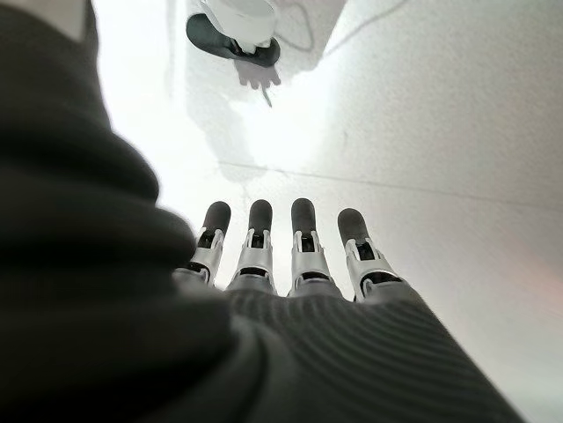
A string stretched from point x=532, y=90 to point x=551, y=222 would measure 27.2 cm.
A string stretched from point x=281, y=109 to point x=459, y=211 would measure 41.0 cm.
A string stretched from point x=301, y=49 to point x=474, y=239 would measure 51.1 cm.
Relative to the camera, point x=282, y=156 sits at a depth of 52.8 cm.
